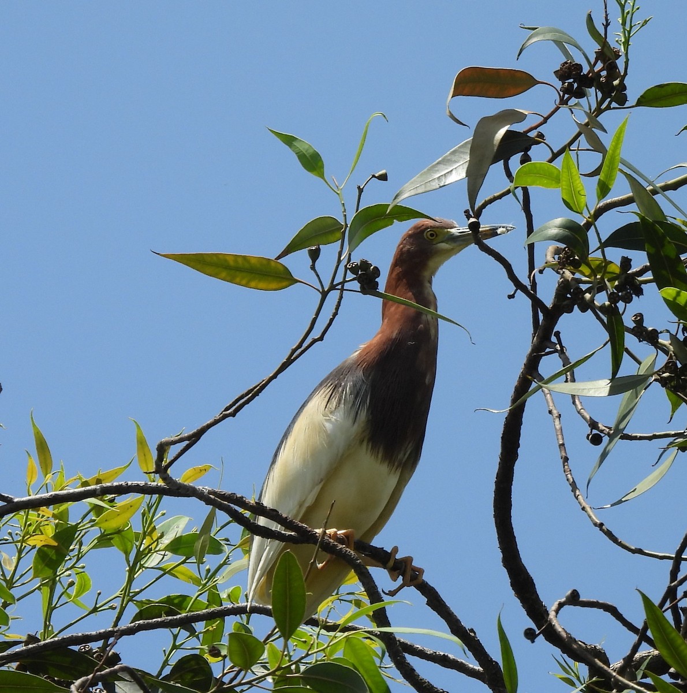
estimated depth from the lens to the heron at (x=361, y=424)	111.5 cm
